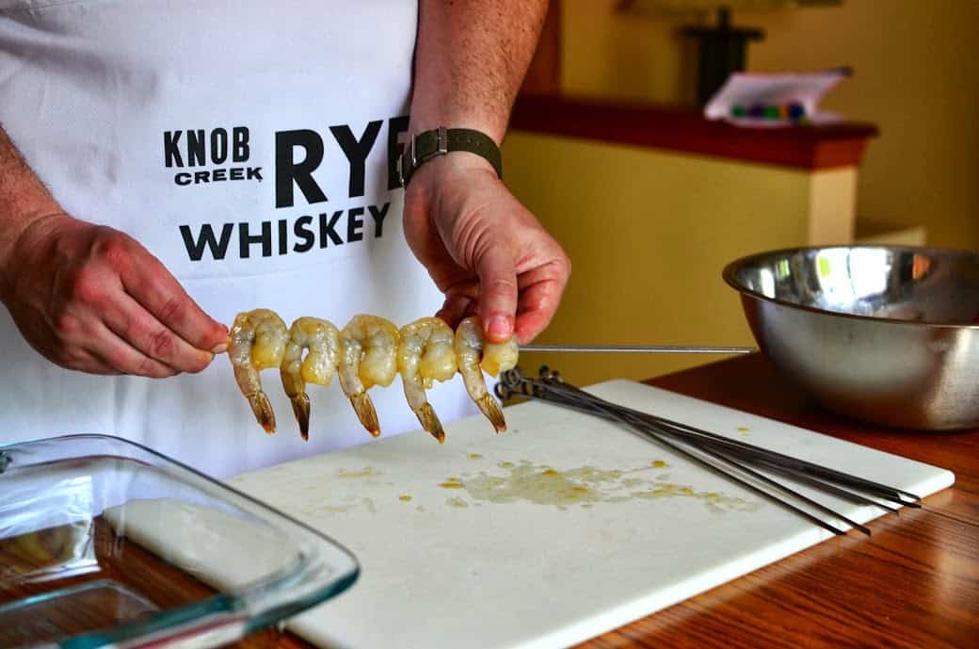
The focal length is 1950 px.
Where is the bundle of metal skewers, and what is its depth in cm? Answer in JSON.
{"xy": [721, 454], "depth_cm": 124.1}
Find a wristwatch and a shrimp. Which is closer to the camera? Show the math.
Wristwatch: pixel (444, 146), depth ≈ 136.7 cm
Shrimp: pixel (425, 366), depth ≈ 123.8 cm
Depths: 123.8 < 136.7
Closer: shrimp
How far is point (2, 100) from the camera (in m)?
1.311
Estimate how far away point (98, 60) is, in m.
1.312
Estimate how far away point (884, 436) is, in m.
1.294
